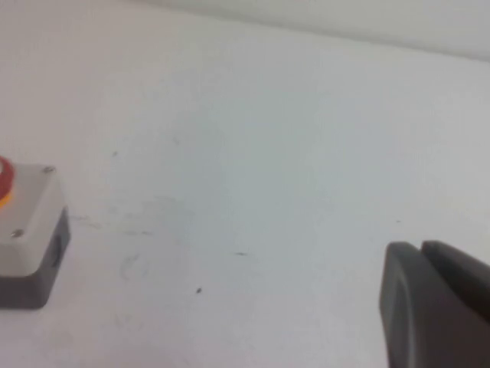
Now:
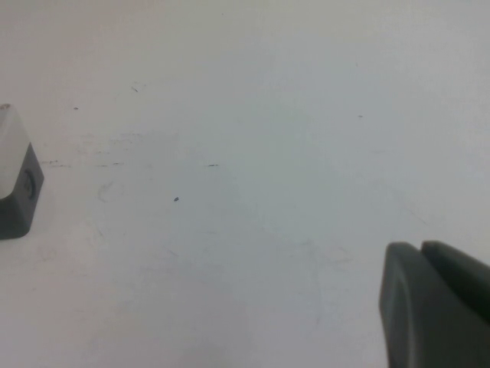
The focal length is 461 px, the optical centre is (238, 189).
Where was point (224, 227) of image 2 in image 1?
[245, 336]
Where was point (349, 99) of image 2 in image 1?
[390, 198]
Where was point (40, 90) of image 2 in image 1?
[80, 126]
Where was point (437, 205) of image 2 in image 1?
hidden
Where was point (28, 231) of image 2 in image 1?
[45, 303]
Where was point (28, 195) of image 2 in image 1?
[52, 263]
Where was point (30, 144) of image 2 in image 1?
[64, 208]
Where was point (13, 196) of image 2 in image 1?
[38, 271]
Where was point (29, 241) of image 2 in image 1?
[45, 316]
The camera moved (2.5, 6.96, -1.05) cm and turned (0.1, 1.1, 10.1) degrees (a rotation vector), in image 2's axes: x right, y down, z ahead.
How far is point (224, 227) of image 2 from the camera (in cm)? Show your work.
Match in image 1: (245, 336)
Lens distortion: small
Corrected for the turn = (245, 336) rotated by (-0.1, -1.1, -10.1) degrees = (262, 334)
Shift in y = 334 - 227 = 107 px
Pixels from centre = 334 - 189 = 145 px
Depth = (focal length × move down - pixels from centre × move ahead) / shift = (461 × 6.96 - 145 × (-1.05)) / 107 = (3208.56 - (-152.25)) / 107 = 3360.81 / 107 = 31.4 cm
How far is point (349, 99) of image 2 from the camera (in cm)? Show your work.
Match in image 1: (390, 198)
Lens distortion: small
Corrected for the turn = (390, 198) rotated by (-0.1, -1.1, -10.1) degrees = (380, 173)
Shift in y = 173 - 99 = 74 px
Pixels from centre = 173 - 189 = -16 px
Depth = (focal length × move down - pixels from centre × move ahead) / shift = (461 × 6.96 - (-16) × (-1.05)) / 74 = (3208.56 - 16.8) / 74 = 3191.76 / 74 = 43.1 cm
